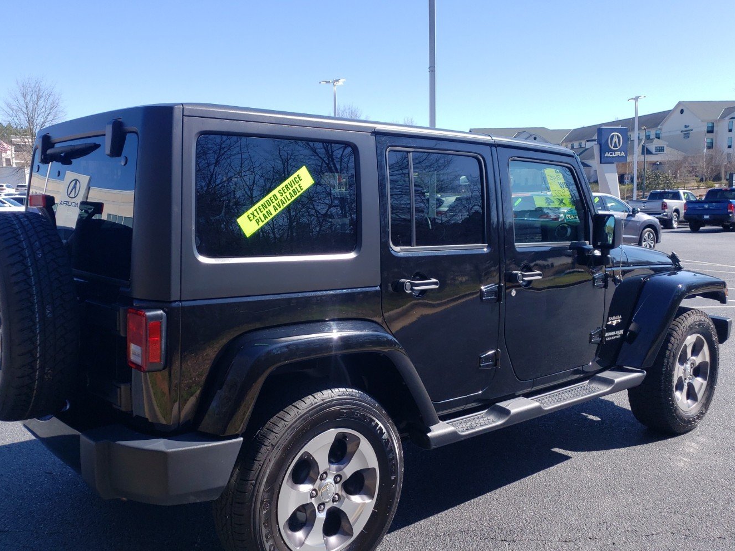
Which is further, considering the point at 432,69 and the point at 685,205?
the point at 685,205

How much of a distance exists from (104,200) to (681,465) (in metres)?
3.80

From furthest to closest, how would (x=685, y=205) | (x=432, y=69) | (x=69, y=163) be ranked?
(x=685, y=205)
(x=432, y=69)
(x=69, y=163)

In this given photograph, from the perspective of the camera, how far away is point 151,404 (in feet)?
8.28

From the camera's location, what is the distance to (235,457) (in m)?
2.57

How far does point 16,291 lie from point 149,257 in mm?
568

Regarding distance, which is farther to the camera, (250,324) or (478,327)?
(478,327)

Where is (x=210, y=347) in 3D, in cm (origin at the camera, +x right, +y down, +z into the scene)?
(-61, 28, 258)

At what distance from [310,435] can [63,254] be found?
1264mm

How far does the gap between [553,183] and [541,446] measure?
1.82m

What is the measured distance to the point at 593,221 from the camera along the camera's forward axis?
439 centimetres

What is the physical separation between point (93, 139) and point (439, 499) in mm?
2634

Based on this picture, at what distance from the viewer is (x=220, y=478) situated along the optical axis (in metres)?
2.52

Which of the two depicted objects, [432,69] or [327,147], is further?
[432,69]

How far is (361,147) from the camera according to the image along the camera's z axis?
3.12 m

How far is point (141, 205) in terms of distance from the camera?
252 cm

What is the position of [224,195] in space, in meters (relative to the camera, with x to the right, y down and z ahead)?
(-0.58, -0.32, 2.68)

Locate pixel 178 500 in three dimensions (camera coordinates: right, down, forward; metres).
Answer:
(-0.72, 0.85, 2.48)

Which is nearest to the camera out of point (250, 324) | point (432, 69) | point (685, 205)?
point (250, 324)

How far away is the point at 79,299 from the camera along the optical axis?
9.40ft

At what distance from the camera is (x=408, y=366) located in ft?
10.3

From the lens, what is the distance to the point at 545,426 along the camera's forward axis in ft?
16.8

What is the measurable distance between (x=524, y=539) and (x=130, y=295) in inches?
88.9
